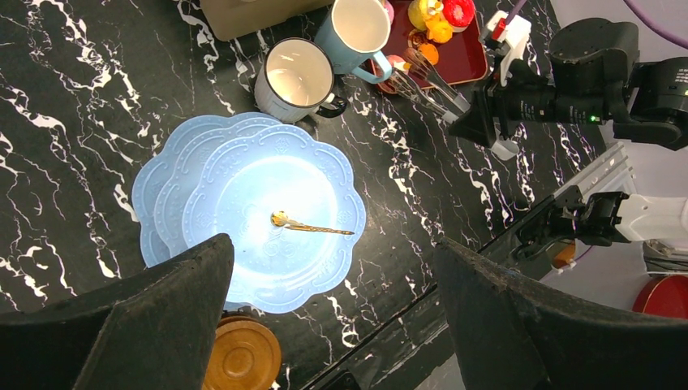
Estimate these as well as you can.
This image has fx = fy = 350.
On which side, left or right, of the fingers is the white mug seen at column 294, row 81?
A) left B) right
Answer: A)
how far is the light-blue mug seen at column 352, row 36 in front of gripper along the direction its pointing
A) 36.0 centimetres B) 219.4 centimetres C) 65.7 centimetres D) 120.1 centimetres
Answer: A)
how far to the brown saucer seen at column 244, row 363 from the fingertips
A) 24.0 centimetres B) 60.5 centimetres C) 38.1 centimetres D) 15.1 centimetres
Answer: C)
Follow the gripper's pointing line: does it get within 3.7 centimetres of the light-blue mug seen at column 352, row 36?
A) No B) Yes
Answer: A)
After going 50 centimetres forward, am I still short of the white mug seen at column 294, row 81?
A) Yes B) No
Answer: B)
